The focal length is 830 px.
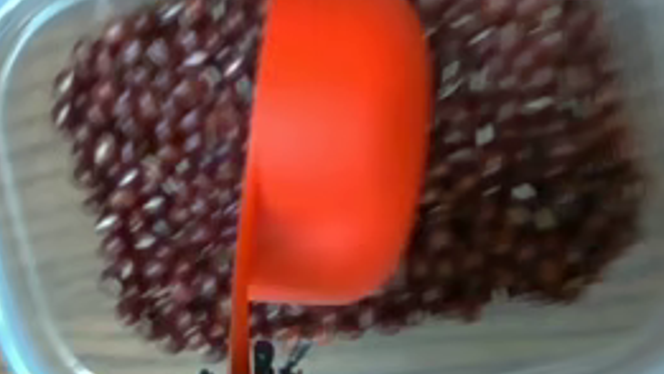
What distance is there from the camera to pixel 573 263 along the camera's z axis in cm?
19.5

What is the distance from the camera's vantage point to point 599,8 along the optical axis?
0.186 meters

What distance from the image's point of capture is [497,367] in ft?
0.672

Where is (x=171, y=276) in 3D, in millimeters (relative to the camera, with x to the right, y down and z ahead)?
(-41, 22, 210)

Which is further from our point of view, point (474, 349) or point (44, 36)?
point (474, 349)

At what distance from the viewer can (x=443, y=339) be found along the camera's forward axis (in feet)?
0.679

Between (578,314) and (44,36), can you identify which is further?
(578,314)

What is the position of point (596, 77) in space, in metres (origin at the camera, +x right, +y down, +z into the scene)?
(0.059, -0.025, 0.188)

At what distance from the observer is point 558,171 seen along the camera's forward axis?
0.636 ft

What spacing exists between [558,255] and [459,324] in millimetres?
29

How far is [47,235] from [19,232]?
0.073 meters

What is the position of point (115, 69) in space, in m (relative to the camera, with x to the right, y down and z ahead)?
(-0.054, -0.029, 0.200)

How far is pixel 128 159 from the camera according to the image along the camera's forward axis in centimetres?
20.5

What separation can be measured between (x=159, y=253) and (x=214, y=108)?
0.131 ft

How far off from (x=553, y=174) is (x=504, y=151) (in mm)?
12

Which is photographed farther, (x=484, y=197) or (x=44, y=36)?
(x=484, y=197)

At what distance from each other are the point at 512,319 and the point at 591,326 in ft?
0.058

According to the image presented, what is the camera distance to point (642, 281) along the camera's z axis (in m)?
0.195

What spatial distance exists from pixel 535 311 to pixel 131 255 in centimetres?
10.0

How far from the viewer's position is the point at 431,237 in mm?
205

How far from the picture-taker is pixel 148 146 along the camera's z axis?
8.05 inches
